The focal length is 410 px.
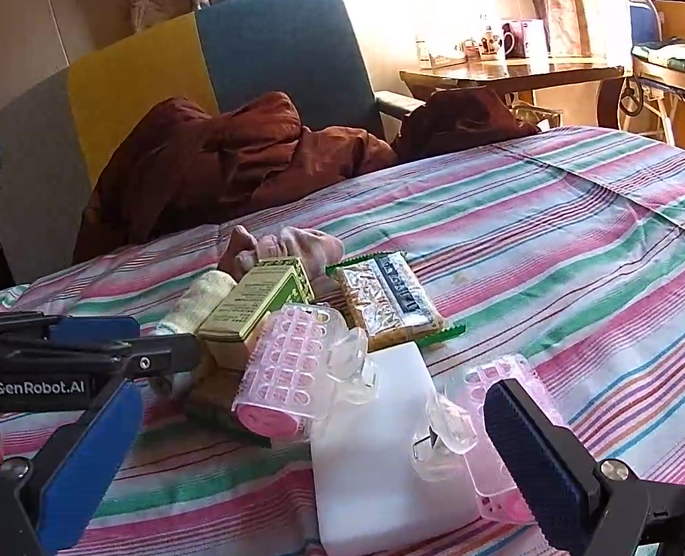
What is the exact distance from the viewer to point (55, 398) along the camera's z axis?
0.11m

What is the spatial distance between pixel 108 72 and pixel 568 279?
1.06 m

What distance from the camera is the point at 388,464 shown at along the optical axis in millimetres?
146

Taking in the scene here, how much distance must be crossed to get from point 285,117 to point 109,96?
684 mm

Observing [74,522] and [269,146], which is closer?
[74,522]

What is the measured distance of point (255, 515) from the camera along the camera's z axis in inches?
6.12

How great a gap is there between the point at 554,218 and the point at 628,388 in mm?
187

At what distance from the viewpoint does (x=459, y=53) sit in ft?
3.55

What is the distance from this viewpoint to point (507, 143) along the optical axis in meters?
0.48

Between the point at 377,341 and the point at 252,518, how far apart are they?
0.11 metres

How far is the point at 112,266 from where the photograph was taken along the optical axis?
0.41m

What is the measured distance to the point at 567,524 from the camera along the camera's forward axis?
63 mm

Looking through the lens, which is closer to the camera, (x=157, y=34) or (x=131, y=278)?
(x=131, y=278)

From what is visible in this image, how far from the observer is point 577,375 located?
0.18 meters

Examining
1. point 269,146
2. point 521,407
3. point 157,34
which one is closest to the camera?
point 521,407

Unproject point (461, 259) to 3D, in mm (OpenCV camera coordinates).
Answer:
(87, -13, 294)

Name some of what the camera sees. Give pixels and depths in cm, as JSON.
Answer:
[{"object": "white foam block", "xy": [382, 465], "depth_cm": 14.6}]

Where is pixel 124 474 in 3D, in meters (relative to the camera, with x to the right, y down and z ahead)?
(-0.114, 0.108, 0.181)
